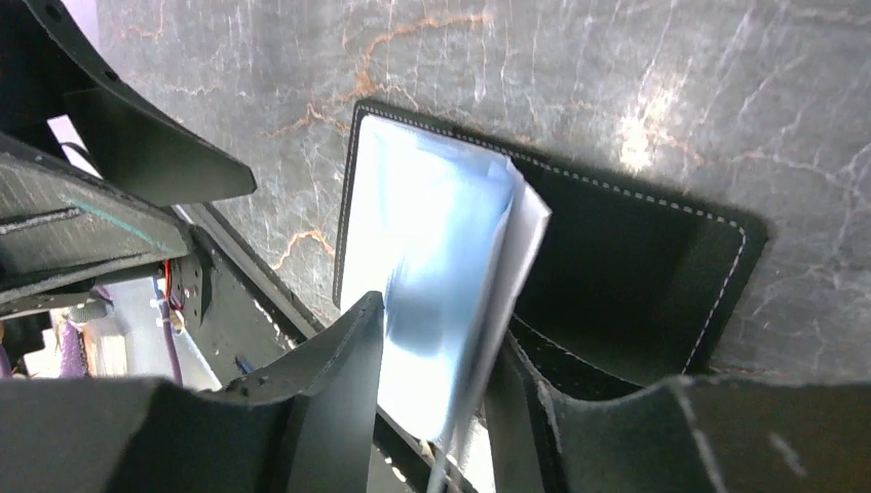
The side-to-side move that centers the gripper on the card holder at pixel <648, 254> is 6.1cm to the right.
